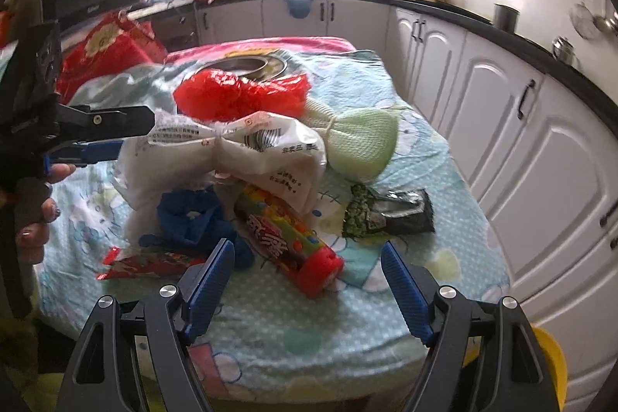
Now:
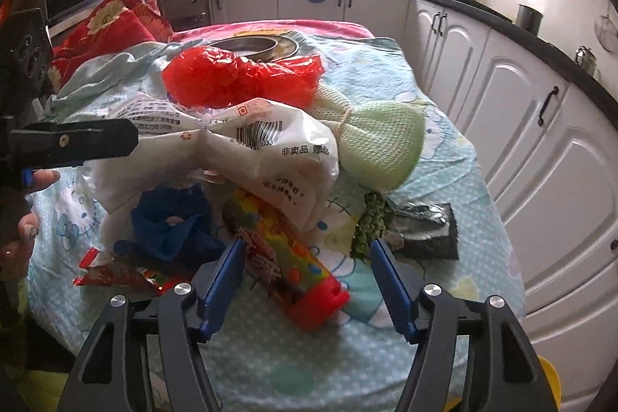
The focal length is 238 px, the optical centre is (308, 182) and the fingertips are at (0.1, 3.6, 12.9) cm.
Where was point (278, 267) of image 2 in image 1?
[284, 241]
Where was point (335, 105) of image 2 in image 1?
[321, 115]
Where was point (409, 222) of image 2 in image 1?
[389, 204]
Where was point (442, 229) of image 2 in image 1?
[418, 207]
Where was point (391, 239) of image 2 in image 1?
[375, 219]
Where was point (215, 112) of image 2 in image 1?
[225, 124]
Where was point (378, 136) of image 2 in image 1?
[358, 137]
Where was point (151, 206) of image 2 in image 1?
[172, 204]
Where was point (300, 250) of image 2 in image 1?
[301, 228]
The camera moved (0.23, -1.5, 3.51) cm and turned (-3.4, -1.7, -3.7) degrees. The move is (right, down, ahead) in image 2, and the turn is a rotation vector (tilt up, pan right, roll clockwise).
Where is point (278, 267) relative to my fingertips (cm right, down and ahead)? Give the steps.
In image 1: (284, 241)
Lens distortion: too large to triangulate
Depth by eye: about 11.5 cm
Right of the camera: about -1.5 cm
Down from the camera: about 4.3 cm
From the fingertips = (right, down, depth) - fingertips = (-1.5, 4.3, 11.5) - (0.1, 3.6, 12.9) = (-1.6, 0.7, -1.4) cm
Would closing now pinch that exact spot? yes
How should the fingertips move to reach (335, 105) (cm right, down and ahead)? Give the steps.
In image 1: (321, 115)
Lens distortion: small
With the camera's turn undone = (321, 115) rotated by (3.4, 1.7, 3.7) degrees = (333, 101)
Parallax in y = 101 - 105 = -4 px, too small to triangulate
Depth by eye: about 18.7 cm
Right of the camera: about 2.2 cm
Down from the camera: about -6.3 cm
From the fingertips = (right, down, depth) - fingertips = (2.2, -6.3, 18.7) - (0.1, 3.6, 12.9) = (2.1, -9.9, 5.8) cm
Would closing now pinch that exact spot? no
